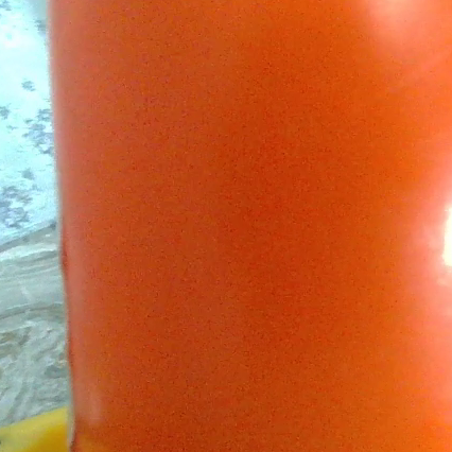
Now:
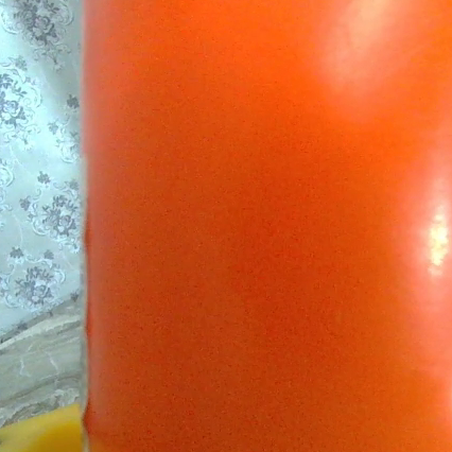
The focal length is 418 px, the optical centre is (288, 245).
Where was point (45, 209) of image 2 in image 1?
[27, 122]
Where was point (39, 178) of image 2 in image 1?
[23, 85]
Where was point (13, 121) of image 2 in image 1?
out of view
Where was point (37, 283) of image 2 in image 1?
[13, 205]
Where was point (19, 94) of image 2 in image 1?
out of view
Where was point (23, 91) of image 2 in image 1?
out of view
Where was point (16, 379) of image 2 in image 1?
out of view
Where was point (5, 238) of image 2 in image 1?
out of view
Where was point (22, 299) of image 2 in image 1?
out of view
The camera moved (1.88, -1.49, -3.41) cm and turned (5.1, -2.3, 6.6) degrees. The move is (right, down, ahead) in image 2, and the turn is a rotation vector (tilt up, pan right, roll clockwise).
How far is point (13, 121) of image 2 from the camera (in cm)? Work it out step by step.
Same point in image 1: out of view, so can't triangulate
Depth by eye ≈ 41.2 cm
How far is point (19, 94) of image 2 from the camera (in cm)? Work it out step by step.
Same point in image 1: out of view, so can't triangulate
Depth by eye ≈ 40.9 cm
